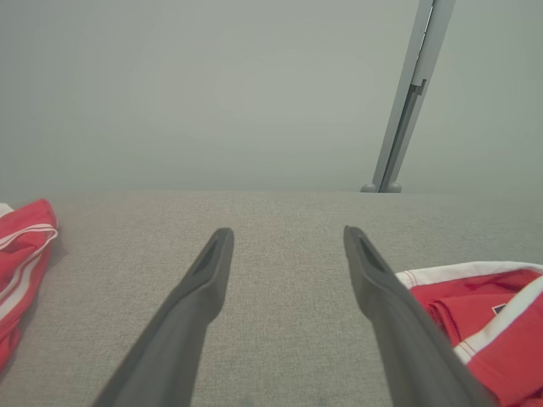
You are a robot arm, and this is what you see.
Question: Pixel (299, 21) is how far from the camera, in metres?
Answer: 0.535 metres.

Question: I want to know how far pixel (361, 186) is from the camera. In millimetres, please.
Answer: 739 millimetres.

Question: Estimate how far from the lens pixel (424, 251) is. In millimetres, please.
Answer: 298 millimetres.

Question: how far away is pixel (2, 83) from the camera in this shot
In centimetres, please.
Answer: 55.9 centimetres.

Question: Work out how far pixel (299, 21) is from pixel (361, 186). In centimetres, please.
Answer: 41.0 centimetres.

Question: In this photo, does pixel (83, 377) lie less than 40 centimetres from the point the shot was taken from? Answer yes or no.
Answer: Yes.

